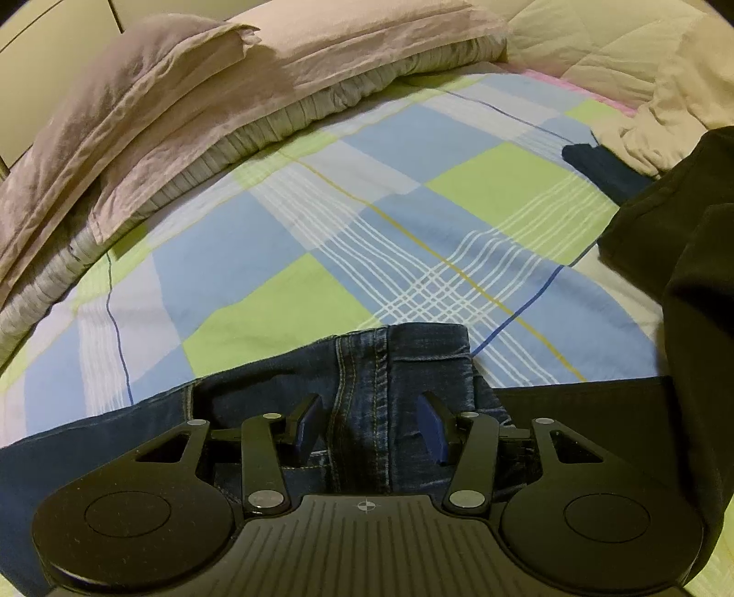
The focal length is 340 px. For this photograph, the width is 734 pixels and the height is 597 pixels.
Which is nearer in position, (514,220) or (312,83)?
(514,220)

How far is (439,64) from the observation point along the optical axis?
0.466 m

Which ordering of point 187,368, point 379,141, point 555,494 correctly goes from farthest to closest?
point 379,141, point 187,368, point 555,494

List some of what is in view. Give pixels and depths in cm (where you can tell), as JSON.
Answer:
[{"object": "pink pillow", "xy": [138, 106], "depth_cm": 28.8}, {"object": "checked bedsheet", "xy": [321, 239], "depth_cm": 29.6}, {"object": "dark garment", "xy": [679, 257]}, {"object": "cream quilt", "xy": [620, 60]}]

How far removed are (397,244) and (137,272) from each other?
303 mm

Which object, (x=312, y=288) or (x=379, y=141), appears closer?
(x=312, y=288)

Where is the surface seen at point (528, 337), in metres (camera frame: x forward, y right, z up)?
(0.208, 0.103, -0.013)

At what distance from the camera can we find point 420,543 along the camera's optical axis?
1.82 inches

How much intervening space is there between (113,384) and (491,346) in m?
0.337

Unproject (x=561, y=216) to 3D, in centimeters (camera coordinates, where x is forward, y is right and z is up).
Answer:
(26.3, 17.1, 9.1)

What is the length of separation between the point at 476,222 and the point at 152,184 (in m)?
0.395

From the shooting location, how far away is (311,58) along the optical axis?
0.360 m

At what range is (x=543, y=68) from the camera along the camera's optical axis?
46.1cm

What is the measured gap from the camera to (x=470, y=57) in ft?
1.556

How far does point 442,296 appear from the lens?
0.785ft

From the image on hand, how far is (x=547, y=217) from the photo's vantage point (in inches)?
10.42

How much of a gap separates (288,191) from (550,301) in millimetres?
284

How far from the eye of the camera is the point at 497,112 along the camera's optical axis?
15.10 inches
